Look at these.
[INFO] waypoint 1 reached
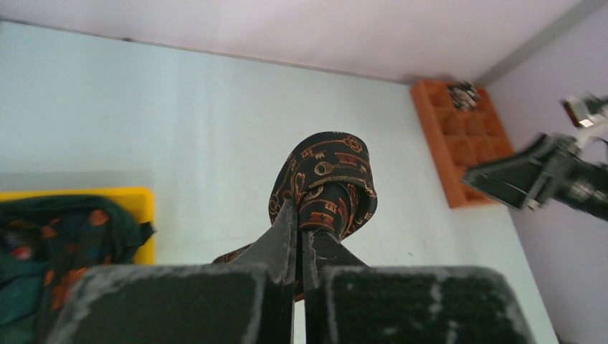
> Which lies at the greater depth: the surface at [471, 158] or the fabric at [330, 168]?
the surface at [471, 158]
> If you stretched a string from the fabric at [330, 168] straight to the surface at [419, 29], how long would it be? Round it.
approximately 70 centimetres
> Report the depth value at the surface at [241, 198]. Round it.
approximately 56 centimetres
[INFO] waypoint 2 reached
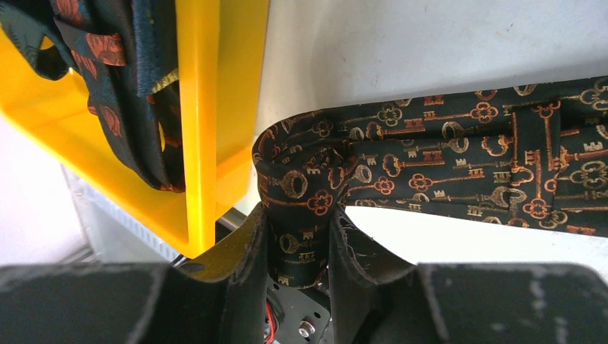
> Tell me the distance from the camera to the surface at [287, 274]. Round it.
approximately 13 centimetres
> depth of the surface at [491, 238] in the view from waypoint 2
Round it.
approximately 15 centimetres
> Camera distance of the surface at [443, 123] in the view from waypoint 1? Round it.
approximately 84 centimetres
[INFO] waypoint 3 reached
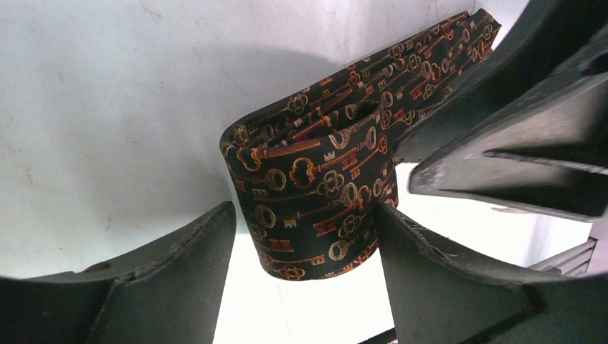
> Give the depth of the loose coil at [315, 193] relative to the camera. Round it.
approximately 12 centimetres
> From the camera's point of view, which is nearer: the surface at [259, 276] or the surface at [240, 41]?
the surface at [240, 41]
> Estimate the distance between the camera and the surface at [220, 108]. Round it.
approximately 14 centimetres
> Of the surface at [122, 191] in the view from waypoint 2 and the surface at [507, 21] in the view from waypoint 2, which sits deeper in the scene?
the surface at [122, 191] in the view from waypoint 2
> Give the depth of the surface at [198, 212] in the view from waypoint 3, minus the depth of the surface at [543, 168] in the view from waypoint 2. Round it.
3 centimetres
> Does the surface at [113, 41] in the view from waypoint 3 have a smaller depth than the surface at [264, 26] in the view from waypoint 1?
yes
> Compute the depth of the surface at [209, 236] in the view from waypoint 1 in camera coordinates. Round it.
approximately 51 centimetres
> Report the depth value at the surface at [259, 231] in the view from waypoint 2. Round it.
approximately 10 centimetres
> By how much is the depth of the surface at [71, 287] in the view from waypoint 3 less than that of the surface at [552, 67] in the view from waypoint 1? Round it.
72 centimetres
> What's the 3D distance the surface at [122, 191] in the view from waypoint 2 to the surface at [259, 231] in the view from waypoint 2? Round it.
approximately 16 centimetres
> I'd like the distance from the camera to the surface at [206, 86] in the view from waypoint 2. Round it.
approximately 13 centimetres
